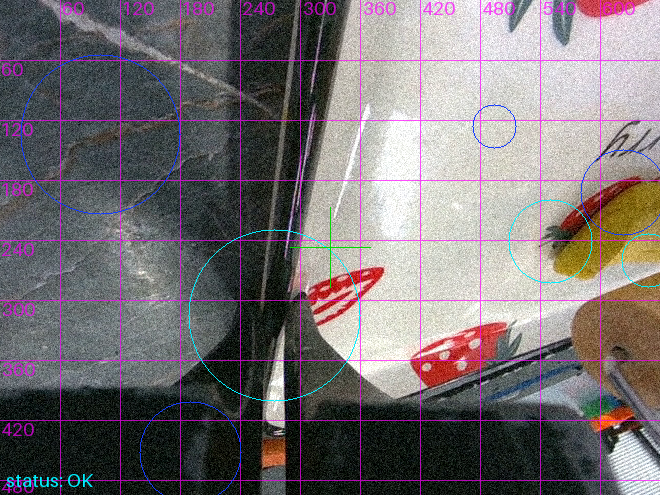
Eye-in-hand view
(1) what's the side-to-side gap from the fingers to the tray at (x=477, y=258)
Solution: Right: 8.1 cm
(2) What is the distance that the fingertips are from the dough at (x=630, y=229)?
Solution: 14.5 cm
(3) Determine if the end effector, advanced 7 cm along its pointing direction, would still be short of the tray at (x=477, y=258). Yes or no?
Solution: No
